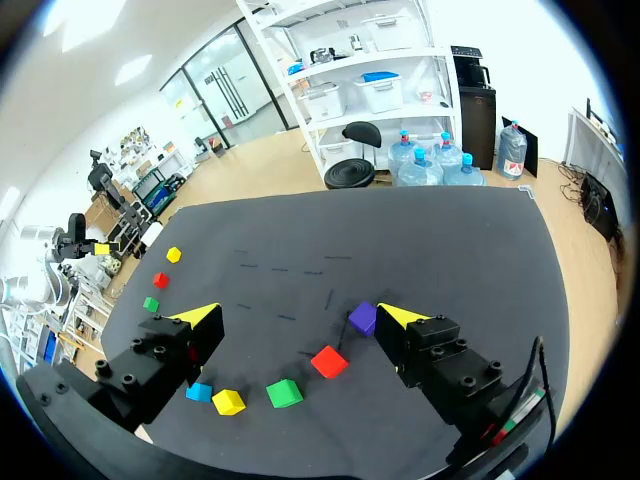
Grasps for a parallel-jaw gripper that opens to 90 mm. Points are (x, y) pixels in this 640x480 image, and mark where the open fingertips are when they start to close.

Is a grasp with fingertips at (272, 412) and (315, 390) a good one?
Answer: Yes

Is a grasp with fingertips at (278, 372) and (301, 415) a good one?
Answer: Yes

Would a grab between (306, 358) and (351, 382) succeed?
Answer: Yes

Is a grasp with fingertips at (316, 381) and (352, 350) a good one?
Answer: Yes

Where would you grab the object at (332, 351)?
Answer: [[317, 377], [347, 350]]

